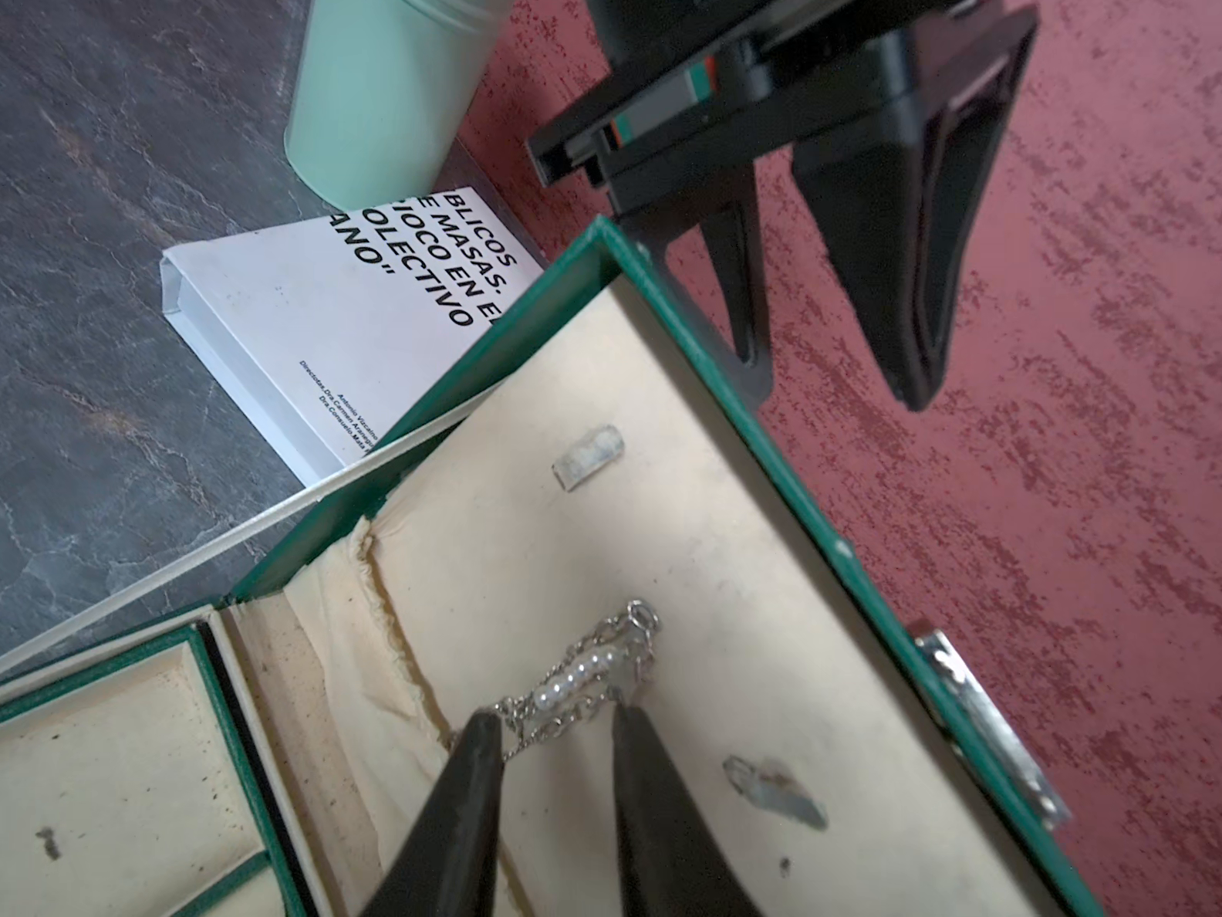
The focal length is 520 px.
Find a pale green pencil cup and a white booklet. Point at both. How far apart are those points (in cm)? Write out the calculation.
Pale green pencil cup: at (398, 50), depth ≈ 29.3 cm
White booklet: at (325, 313), depth ≈ 26.4 cm
Offset across the image ≈ 14.8 cm
Depth offset = 29.3 - 26.4 = 2.9 cm
Straight-line distance = sqrt(offset across the image^2 + depth offset^2) = sqrt(14.8^2 + 2.9^2) = 15.1 cm
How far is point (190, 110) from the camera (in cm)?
33.4
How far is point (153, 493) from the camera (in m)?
0.223
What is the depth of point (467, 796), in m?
0.072
